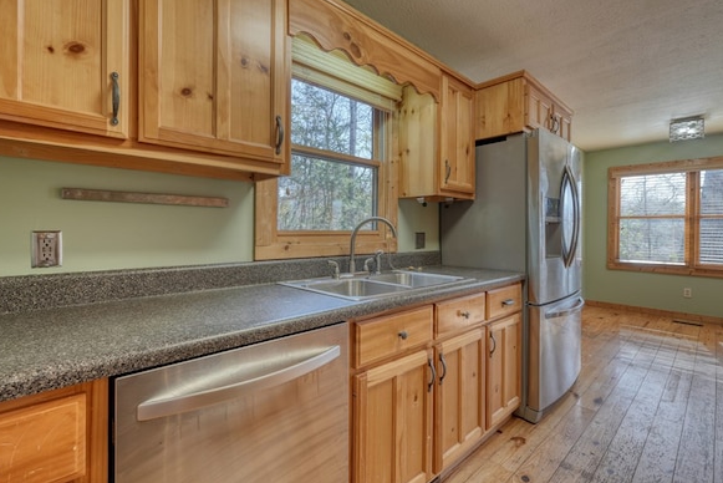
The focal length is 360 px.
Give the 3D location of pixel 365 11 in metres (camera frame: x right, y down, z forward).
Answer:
(0.02, -1.27, 1.94)

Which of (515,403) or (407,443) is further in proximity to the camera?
(515,403)

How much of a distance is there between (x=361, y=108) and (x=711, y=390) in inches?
126

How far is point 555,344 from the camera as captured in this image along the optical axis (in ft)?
7.58

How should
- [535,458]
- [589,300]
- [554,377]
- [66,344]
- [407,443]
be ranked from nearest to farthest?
[66,344] < [407,443] < [535,458] < [554,377] < [589,300]

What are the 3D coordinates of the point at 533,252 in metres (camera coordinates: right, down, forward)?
(1.03, 0.06, 2.15)

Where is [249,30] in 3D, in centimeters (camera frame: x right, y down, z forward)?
(-40, -75, 126)

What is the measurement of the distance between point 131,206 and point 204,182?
0.95 ft

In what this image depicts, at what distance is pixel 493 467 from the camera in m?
1.79

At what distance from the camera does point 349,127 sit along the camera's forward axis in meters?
2.21

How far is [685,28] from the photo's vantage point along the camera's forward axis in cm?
207

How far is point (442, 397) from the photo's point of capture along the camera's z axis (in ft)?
5.26

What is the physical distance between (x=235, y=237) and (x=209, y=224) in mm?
130

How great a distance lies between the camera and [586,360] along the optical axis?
3231mm

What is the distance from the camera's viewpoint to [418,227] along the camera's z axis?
254cm

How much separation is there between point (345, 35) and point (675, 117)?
3.93 meters

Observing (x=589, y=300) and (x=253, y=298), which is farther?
(x=589, y=300)

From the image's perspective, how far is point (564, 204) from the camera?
7.79 feet

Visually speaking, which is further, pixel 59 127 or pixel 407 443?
pixel 407 443

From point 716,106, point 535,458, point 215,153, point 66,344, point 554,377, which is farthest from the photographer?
point 716,106

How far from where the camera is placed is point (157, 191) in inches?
54.3

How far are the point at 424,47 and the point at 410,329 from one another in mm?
1852

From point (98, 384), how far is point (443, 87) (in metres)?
2.14
